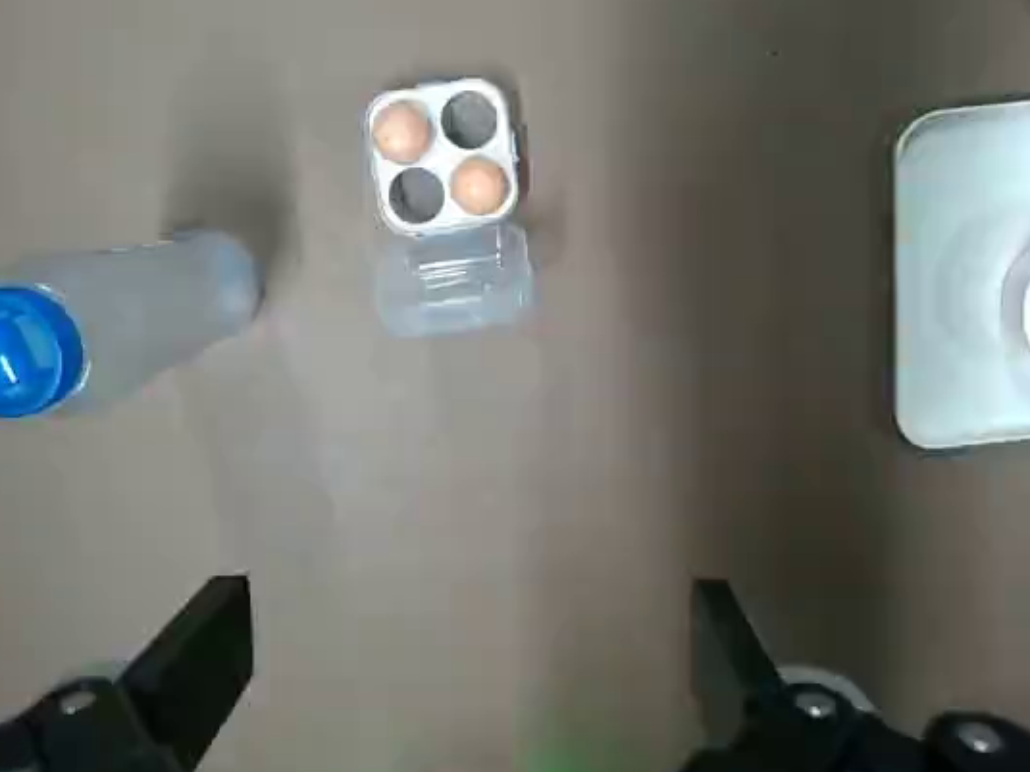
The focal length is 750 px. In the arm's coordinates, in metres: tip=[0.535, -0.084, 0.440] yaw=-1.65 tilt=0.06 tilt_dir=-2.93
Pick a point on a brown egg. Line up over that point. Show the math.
Brown egg: at (480, 181)
Going straight down, the gripper lands at: (503, 313)
Offset right in the image: about -0.015 m
Offset up in the image: about 0.095 m
Image right, in the arm's axes = (cos(yaw), sin(yaw)) = (cos(-1.65), sin(-1.65)) = (-0.079, -0.997)
Image up, in the arm's axes = (-sin(yaw), cos(yaw)) = (0.997, -0.079)
Move = offset right * image right + offset up * image up = -0.015 * (-0.079, -0.997) + 0.095 * (0.997, -0.079) = (0.096, 0.007) m
New position = tip + move = (0.535, -0.084) + (0.096, 0.007) = (0.631, -0.077) m
Distance to move = sqrt(0.096^2 + 0.007^2) = 0.096 m
Already lined up (within 0.02 m)? 0.096 >= 0.02, so no
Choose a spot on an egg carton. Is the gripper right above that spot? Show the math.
Egg carton: at (420, 206)
Going straight down, the gripper lands at: (503, 313)
Offset right in the image: about -0.061 m
Offset up in the image: about 0.078 m
Image right, in the arm's axes = (cos(yaw), sin(yaw)) = (cos(-1.65), sin(-1.65)) = (-0.079, -0.997)
Image up, in the arm's axes = (-sin(yaw), cos(yaw)) = (0.997, -0.079)
Move = offset right * image right + offset up * image up = -0.061 * (-0.079, -0.997) + 0.078 * (0.997, -0.079) = (0.083, 0.055) m
New position = tip + move = (0.535, -0.084) + (0.083, 0.055) = (0.618, -0.029) m
Distance to move = sqrt(0.083^2 + 0.055^2) = 0.100 m
Lined up (within 0.02 m)? 0.100 >= 0.02, so no
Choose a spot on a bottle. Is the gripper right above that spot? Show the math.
Bottle: at (64, 332)
Going straight down, the gripper lands at: (503, 313)
Offset right in the image: about -0.204 m
Offset up in the image: about 0.021 m (measured parallel to the ground, though from here the point appears below the landing spot)
Image right, in the arm's axes = (cos(yaw), sin(yaw)) = (cos(-1.65), sin(-1.65)) = (-0.079, -0.997)
Image up, in the arm's axes = (-sin(yaw), cos(yaw)) = (0.997, -0.079)
Move = offset right * image right + offset up * image up = -0.204 * (-0.079, -0.997) + 0.021 * (0.997, -0.079) = (0.037, 0.202) m
New position = tip + move = (0.535, -0.084) + (0.037, 0.202) = (0.572, 0.118) m
Distance to move = sqrt(0.037^2 + 0.202^2) = 0.205 m
Lined up (within 0.02 m)? 0.205 >= 0.02, so no
